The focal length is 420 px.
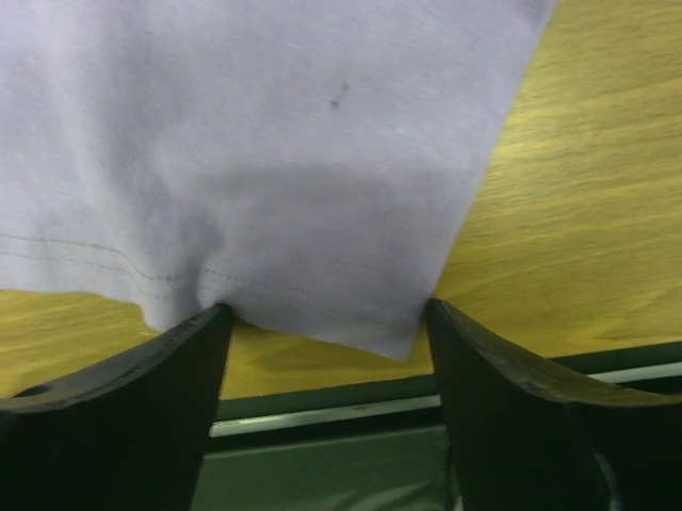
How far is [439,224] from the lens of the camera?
0.455 feet

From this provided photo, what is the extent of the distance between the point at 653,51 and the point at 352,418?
163 mm

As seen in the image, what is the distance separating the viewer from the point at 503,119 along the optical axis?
12.4 cm

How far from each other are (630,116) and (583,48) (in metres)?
0.026

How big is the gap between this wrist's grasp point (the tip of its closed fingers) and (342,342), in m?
0.017

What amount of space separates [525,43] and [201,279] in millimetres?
123

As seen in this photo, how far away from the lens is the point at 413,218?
13.7 cm

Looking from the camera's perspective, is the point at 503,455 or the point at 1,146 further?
the point at 1,146

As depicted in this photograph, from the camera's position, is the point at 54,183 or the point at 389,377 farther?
the point at 389,377

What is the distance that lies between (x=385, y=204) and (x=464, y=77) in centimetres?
4.3

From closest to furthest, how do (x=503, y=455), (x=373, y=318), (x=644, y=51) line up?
(x=503, y=455), (x=644, y=51), (x=373, y=318)

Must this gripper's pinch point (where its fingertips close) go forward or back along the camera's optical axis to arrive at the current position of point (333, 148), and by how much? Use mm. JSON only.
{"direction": "back", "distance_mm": 23}

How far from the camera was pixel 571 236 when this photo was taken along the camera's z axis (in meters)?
0.142

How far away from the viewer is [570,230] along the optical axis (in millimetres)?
141

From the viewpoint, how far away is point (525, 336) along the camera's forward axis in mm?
161

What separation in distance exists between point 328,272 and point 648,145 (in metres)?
0.108

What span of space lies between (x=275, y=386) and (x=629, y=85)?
0.158 meters

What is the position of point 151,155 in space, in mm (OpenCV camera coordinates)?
(-57, -31, 126)

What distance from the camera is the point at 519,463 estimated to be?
0.074 metres

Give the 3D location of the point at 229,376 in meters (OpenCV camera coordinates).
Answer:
(-0.045, 0.047, 0.167)

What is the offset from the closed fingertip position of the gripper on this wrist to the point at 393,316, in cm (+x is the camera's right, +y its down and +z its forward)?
(2.4, 0.2, 0.4)

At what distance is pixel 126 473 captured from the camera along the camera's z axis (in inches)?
3.09

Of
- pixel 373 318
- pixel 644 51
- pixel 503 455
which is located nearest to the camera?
pixel 503 455

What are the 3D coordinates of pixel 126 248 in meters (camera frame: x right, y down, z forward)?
(-0.072, -0.003, 0.140)

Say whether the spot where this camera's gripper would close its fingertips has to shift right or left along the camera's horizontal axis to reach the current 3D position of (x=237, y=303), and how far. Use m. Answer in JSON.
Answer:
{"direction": "left", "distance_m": 0.033}

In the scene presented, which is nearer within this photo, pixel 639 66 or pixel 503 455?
pixel 503 455

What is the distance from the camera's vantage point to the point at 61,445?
0.200 ft
